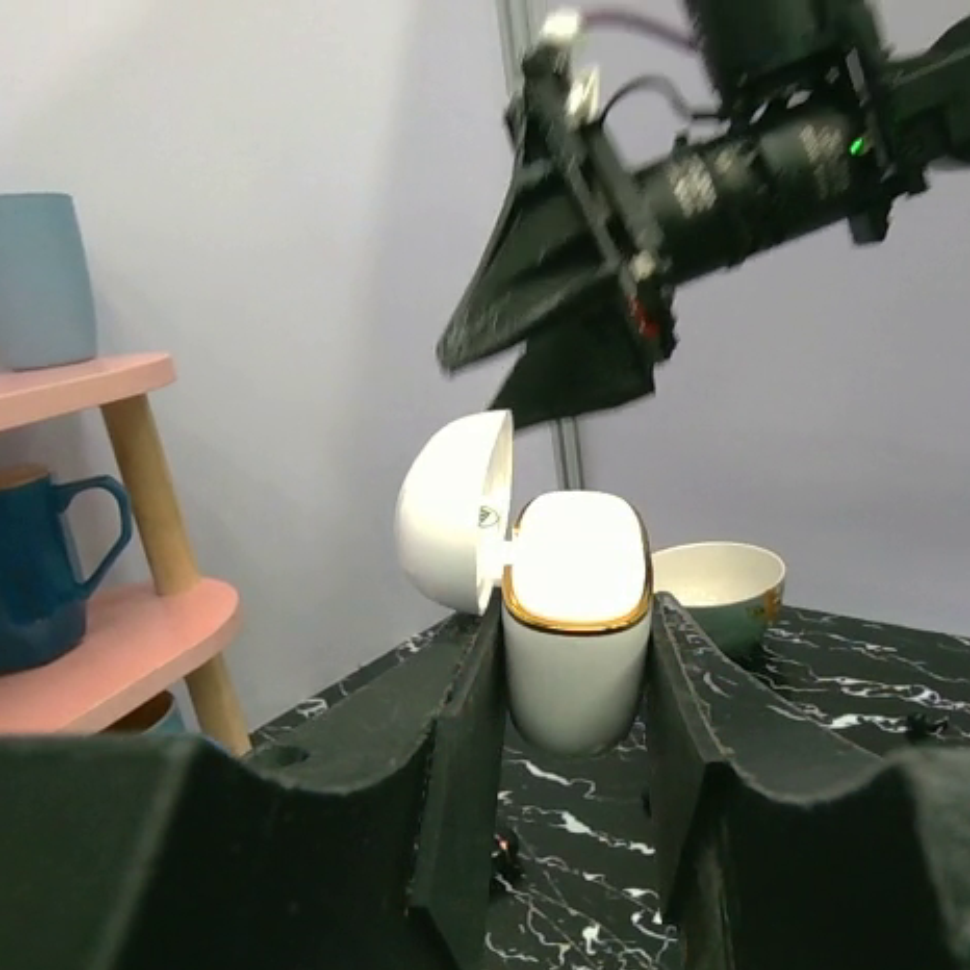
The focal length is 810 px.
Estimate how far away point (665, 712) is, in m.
0.10
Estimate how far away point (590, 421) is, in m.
1.04
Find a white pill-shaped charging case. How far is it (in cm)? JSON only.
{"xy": [569, 567], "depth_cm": 12.1}
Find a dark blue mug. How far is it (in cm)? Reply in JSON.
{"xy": [5, 592], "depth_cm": 45.6}
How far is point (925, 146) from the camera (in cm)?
32.3
